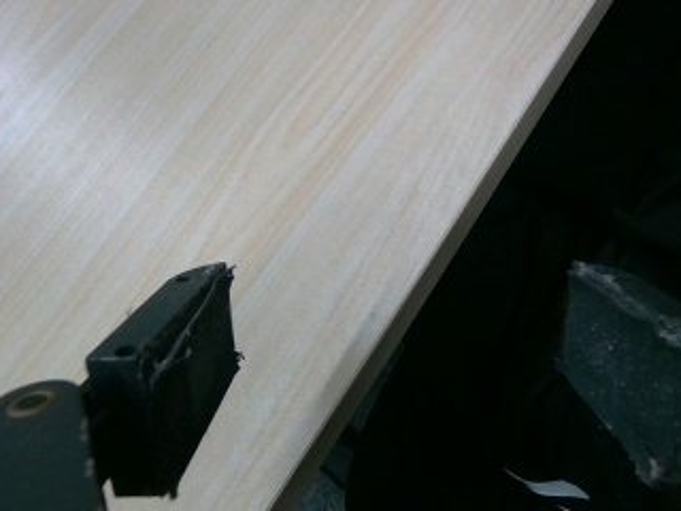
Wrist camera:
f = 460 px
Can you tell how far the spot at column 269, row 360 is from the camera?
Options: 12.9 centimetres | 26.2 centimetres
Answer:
12.9 centimetres
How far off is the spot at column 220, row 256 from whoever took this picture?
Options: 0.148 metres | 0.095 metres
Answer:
0.148 metres
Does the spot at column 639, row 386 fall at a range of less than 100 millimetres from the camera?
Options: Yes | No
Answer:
Yes
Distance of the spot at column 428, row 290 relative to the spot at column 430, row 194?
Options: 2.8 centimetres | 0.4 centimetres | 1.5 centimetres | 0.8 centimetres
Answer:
2.8 centimetres
